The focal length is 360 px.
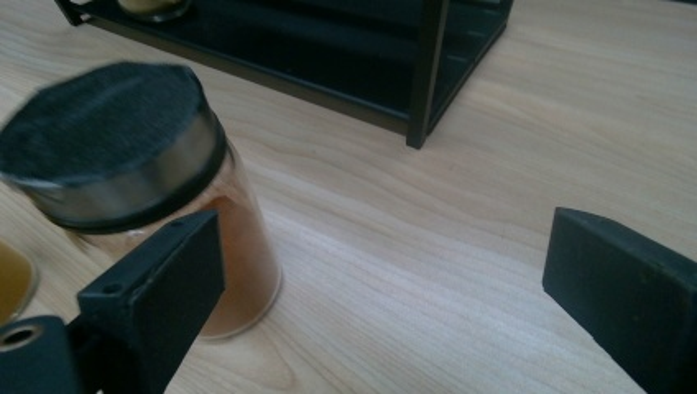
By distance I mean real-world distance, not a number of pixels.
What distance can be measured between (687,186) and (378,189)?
181 mm

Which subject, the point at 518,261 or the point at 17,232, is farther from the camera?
the point at 17,232

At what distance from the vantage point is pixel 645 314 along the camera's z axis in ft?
0.223

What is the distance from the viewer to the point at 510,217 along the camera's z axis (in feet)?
0.642

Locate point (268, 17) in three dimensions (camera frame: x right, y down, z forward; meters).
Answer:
(-0.073, -0.168, 0.329)

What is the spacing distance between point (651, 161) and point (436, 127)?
0.133 meters

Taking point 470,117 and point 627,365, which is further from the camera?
point 470,117

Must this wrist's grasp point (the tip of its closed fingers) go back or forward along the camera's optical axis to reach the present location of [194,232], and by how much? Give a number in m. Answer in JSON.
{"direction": "back", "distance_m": 0.034}

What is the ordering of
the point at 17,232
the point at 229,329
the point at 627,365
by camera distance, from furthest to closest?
the point at 17,232 > the point at 229,329 > the point at 627,365

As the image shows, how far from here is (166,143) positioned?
8.7 centimetres

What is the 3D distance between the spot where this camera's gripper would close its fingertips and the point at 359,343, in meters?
0.071

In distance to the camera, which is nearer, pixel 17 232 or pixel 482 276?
pixel 482 276

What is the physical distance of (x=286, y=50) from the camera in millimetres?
290

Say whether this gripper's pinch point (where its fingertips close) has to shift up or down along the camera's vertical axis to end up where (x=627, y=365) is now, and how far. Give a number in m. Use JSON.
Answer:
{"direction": "down", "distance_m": 0.026}

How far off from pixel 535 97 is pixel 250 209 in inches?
9.15

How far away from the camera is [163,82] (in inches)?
4.06

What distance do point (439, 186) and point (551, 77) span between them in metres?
0.153

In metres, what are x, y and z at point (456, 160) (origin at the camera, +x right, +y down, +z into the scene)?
(0.068, -0.024, 0.224)

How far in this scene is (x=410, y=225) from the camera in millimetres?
195

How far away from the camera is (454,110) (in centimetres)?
25.5

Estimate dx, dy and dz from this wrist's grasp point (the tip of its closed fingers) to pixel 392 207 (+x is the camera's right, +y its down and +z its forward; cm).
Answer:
(1.6, -0.3, 9.0)

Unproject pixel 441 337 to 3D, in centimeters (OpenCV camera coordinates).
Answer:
(4.2, 6.1, 15.7)

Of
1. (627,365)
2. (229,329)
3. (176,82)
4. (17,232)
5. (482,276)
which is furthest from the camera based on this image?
(17,232)

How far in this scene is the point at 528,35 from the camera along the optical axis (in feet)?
1.049

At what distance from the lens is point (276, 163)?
22.8 cm

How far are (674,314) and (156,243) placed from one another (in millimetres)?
98

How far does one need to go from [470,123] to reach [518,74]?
0.077m
